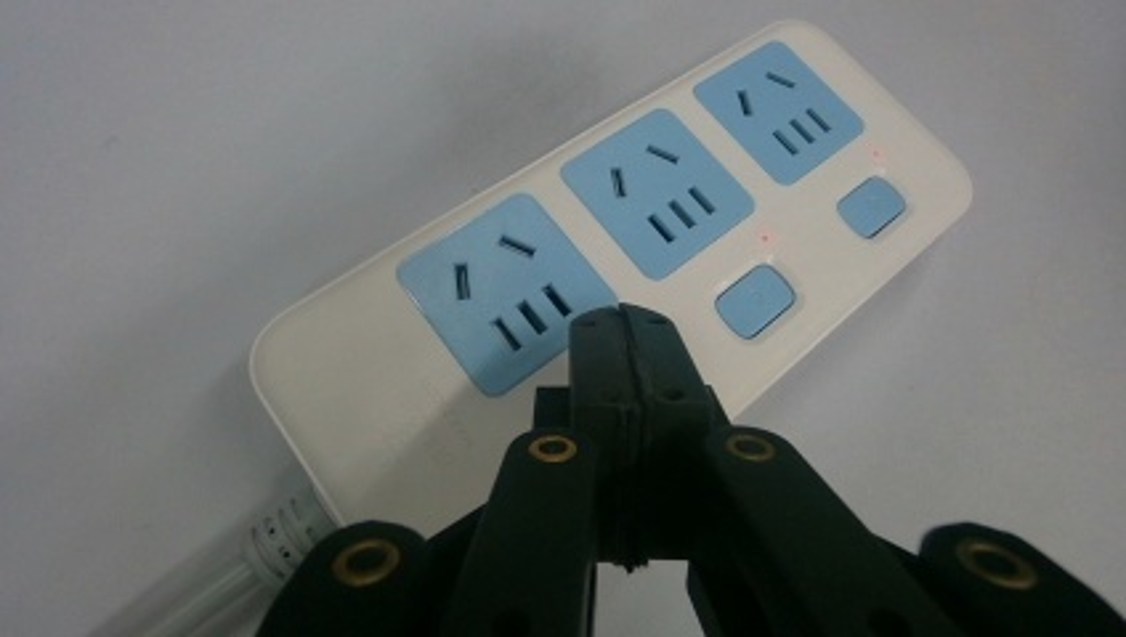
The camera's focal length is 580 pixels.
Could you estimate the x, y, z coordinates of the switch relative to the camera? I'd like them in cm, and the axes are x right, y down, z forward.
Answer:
[4.2, -0.4, 12.5]
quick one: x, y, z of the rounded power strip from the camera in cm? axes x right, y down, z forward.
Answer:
[1.3, -1.7, 12.5]
